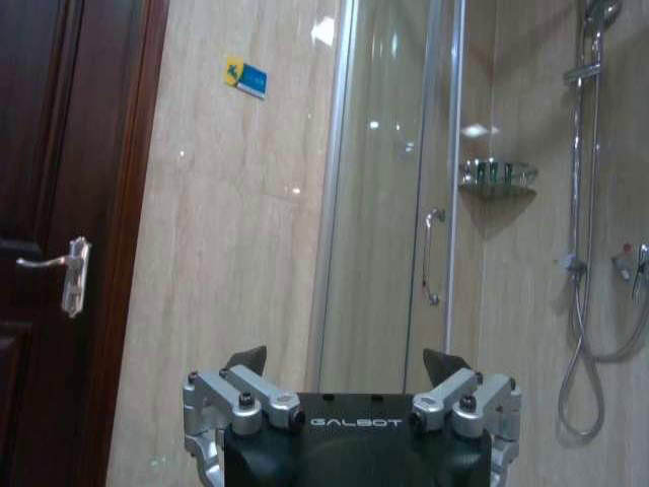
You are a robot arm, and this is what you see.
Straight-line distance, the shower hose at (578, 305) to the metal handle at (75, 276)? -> 155.9 cm
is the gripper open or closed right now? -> Open
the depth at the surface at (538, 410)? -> 123.7 cm
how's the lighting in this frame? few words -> Dim indoors, with some glare spots
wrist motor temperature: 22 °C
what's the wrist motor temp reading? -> The wrist motor temperature reads 22 °C.
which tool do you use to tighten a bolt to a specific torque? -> A torque wrench
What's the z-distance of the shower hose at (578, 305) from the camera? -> 116.7 cm
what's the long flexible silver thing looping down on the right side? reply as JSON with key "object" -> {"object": "shower hose"}
